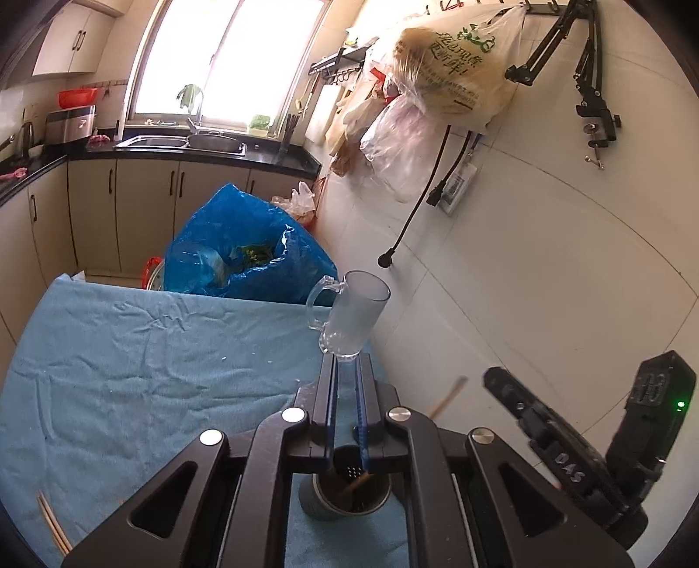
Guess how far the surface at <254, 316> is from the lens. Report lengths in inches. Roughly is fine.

In camera coordinates, the surface at <254, 316> has a depth of 19 in.

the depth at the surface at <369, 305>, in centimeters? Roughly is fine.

The estimated depth of the surface at <369, 305> from the camera is 41 cm.

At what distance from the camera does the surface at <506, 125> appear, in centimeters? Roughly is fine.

The z-distance from the camera to the surface at <506, 125> is 37 cm.

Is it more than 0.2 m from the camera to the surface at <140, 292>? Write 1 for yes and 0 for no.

1

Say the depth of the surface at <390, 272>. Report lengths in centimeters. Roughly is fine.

The surface at <390, 272> is at a depth of 69 cm.

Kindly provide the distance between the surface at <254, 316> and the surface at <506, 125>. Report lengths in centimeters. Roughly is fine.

As the crow flies, the surface at <254, 316> to the surface at <506, 125> is 61 cm.

